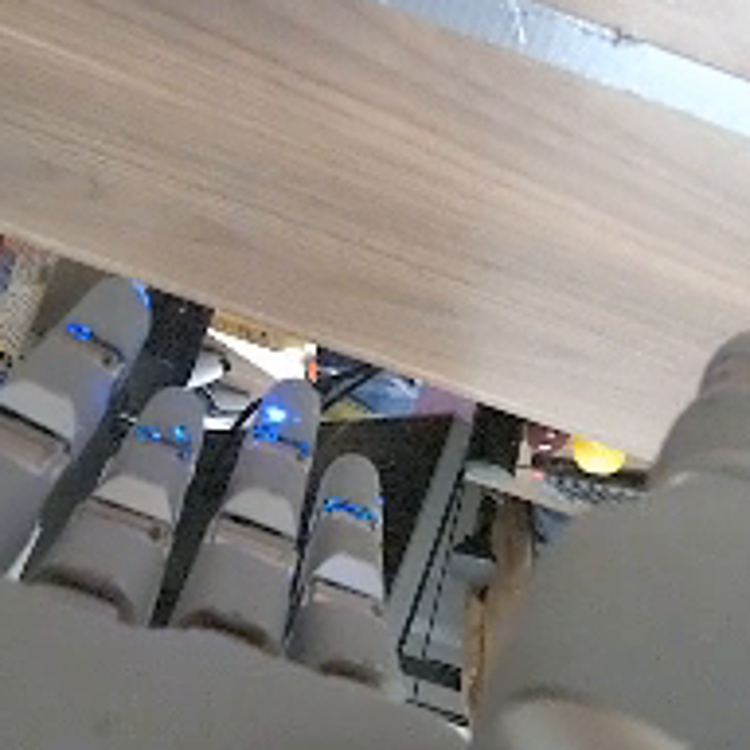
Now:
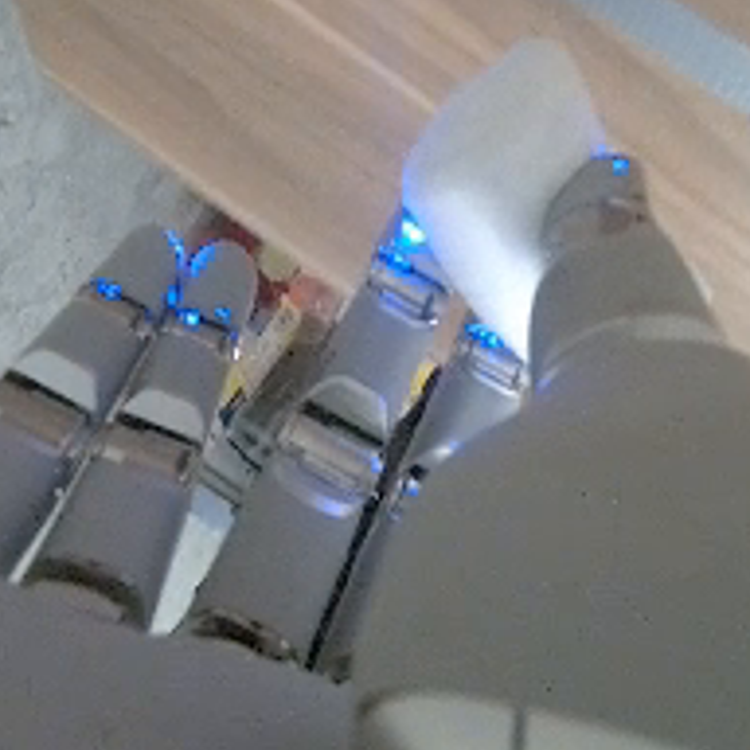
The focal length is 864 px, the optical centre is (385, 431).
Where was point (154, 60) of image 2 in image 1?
out of view
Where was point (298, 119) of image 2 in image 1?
out of view
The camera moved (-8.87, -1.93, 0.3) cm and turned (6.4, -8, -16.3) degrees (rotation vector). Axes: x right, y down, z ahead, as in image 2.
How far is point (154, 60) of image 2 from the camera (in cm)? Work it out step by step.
Match in image 1: out of view, so can't triangulate
Depth ≈ 42.4 cm
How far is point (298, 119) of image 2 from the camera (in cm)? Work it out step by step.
Match in image 1: out of view, so can't triangulate
Depth ≈ 39.4 cm
